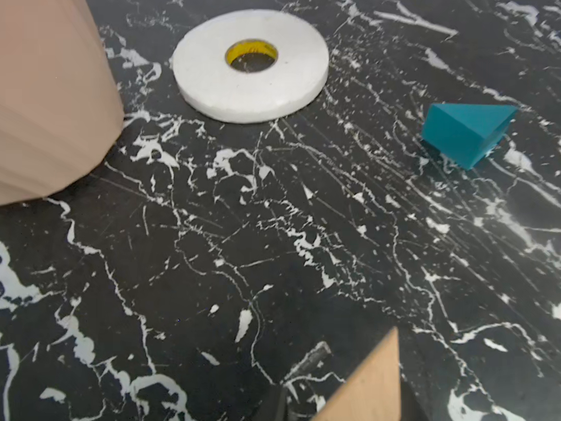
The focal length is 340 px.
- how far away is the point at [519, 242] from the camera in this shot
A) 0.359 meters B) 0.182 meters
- B
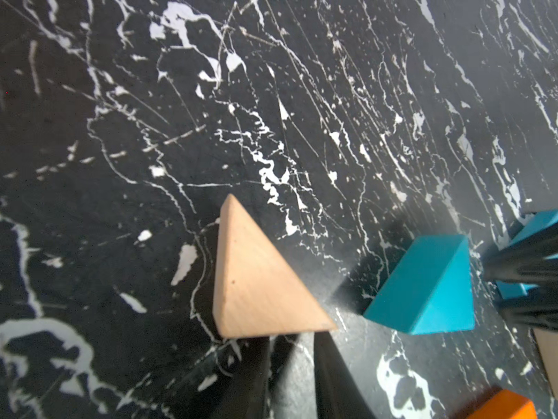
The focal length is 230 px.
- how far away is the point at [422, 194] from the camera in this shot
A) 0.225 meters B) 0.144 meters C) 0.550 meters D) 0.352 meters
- B
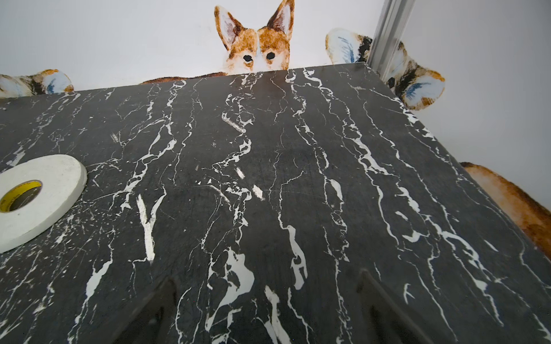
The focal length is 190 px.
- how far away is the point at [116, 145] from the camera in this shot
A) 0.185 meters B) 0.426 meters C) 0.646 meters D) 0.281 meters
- D
